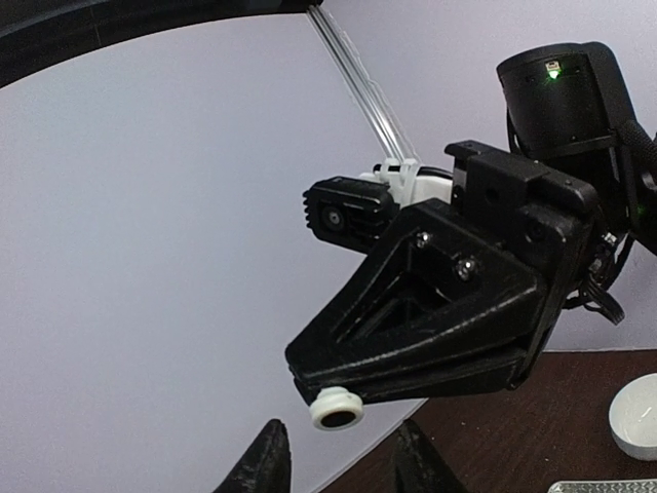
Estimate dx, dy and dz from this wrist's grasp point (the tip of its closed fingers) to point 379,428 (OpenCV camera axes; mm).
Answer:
(81, 287, 531)

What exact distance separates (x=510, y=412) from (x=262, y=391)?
42.0cm

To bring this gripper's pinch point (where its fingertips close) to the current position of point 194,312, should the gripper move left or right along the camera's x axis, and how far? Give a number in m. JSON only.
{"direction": "left", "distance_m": 0.232}

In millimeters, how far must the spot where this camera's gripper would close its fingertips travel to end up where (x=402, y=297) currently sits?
58

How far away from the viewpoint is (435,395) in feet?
0.349

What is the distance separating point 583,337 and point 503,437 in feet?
0.917

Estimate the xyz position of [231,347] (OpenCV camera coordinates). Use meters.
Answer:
(-0.175, 0.149, 0.537)

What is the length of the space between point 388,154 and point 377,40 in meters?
0.270

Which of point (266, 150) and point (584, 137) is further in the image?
point (266, 150)

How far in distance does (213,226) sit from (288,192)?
159 millimetres

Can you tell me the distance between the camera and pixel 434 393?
10.5 centimetres

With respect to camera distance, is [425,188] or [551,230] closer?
[551,230]

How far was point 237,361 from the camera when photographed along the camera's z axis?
0.538 m

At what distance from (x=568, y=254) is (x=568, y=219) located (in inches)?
0.43

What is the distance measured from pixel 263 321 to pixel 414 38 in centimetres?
62.7

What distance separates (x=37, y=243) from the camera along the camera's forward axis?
16.22 inches

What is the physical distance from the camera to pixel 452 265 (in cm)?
10.9

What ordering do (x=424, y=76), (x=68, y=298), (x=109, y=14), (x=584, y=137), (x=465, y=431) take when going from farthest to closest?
(x=109, y=14) > (x=424, y=76) > (x=465, y=431) > (x=68, y=298) > (x=584, y=137)

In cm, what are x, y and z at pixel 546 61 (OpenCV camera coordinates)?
(10.3, -9.6, 13.0)

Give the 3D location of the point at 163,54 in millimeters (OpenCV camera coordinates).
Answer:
(-346, -401, 548)

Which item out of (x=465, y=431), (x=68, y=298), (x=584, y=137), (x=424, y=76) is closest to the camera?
(x=584, y=137)

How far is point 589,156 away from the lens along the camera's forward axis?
13.9 centimetres

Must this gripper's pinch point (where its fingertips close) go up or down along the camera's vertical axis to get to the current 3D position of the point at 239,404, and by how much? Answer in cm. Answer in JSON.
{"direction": "down", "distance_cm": 19.1}

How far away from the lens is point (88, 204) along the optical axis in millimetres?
463

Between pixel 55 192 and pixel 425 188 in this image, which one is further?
pixel 55 192

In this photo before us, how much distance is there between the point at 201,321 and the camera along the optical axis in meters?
0.524

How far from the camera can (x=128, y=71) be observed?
0.511m
